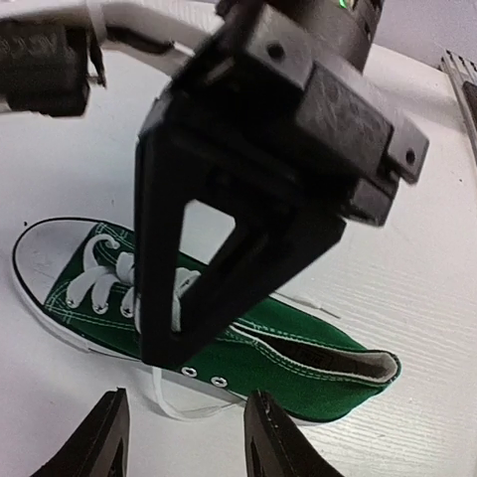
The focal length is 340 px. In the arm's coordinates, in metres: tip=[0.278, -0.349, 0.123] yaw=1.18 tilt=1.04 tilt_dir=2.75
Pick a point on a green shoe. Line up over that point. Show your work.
Green shoe: at (73, 263)
Where the gripper would land: (193, 419)
Gap right in the image ~ -0.078 m
Gap up in the image ~ 0.091 m
Image right, in the arm's axes = (cos(yaw), sin(yaw)) = (cos(1.18), sin(1.18)) = (0.381, 0.925)
Image up, in the arm's axes = (-sin(yaw), cos(yaw)) = (-0.925, 0.381)
Move = gap right * image right + gap up * image up = -0.078 * (0.381, 0.925) + 0.091 * (-0.925, 0.381) = (-0.114, -0.037) m
Target = tip + move = (0.278, -0.349) + (-0.114, -0.037) = (0.164, -0.386) m
Length of the move = sqrt((-0.114)**2 + (-0.037)**2) = 0.120 m
Lined up to begin with (within 0.02 m)? 0.120 >= 0.02, so no
